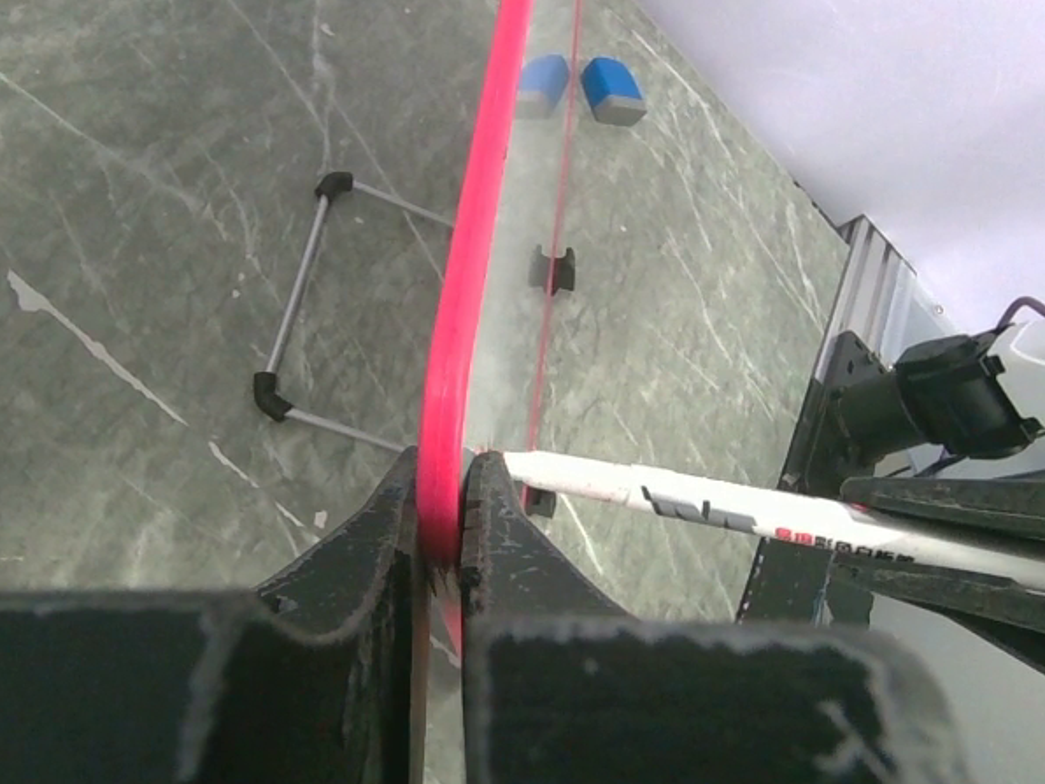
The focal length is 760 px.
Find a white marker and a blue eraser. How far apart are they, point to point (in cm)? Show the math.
White marker: at (814, 521), depth ≈ 15.7 cm
Blue eraser: at (614, 95), depth ≈ 59.9 cm
Offset in the image plane ≈ 25.6 cm
Depth offset = 59.9 - 15.7 = 44.2 cm
Straight-line distance = sqrt(offset in the image plane^2 + depth offset^2) = sqrt(25.6^2 + 44.2^2) = 51.1 cm
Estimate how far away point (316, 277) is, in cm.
41.2
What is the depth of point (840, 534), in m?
0.157
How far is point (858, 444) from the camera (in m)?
0.607
